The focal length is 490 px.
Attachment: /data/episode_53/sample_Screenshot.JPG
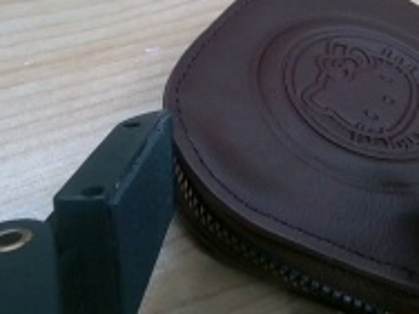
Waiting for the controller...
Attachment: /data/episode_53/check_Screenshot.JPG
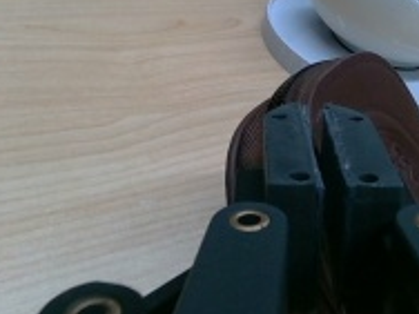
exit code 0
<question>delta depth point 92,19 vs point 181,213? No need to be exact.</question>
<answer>104mm</answer>
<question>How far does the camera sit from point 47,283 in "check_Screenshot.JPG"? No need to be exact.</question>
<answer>181mm</answer>
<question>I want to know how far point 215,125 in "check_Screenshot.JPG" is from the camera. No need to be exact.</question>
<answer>256mm</answer>
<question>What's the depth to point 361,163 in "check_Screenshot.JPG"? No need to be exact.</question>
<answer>82mm</answer>
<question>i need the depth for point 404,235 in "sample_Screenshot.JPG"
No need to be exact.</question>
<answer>105mm</answer>
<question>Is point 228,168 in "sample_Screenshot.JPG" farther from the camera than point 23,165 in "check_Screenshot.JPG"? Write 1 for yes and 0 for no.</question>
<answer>0</answer>
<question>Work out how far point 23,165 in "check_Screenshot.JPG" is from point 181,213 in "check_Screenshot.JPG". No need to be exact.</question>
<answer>71mm</answer>
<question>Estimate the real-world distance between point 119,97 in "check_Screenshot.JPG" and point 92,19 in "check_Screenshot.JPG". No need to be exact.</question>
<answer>84mm</answer>
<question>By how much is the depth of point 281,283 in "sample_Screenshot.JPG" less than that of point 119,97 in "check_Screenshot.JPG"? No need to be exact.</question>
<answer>145mm</answer>
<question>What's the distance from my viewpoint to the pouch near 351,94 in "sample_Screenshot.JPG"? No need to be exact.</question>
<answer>127mm</answer>
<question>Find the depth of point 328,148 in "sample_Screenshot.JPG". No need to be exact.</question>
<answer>115mm</answer>
